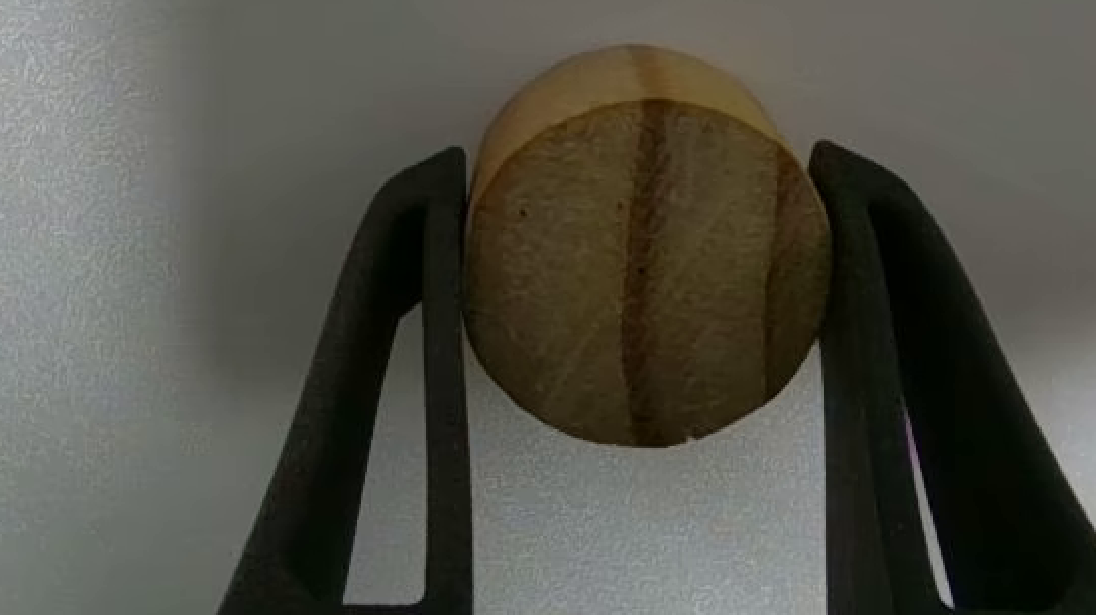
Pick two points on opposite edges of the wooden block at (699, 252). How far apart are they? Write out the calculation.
True span ≈ 2.9 cm
Opposite edges: (466, 227), (827, 267)
Span in the image = √((827 - 466)² + (267 - 227)²) = 363 px
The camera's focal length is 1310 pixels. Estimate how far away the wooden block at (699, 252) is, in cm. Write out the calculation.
Distance = focal length · true span / span in the image = 1310 · 2.9 / 363 = 10.5 cm
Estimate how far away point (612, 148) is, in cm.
10.3
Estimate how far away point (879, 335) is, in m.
0.09
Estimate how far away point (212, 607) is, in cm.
14.5
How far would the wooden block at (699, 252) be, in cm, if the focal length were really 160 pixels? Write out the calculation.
Distance = focal length · true span / span in the image = 160 · 2.9 / 363 = 1.3 cm
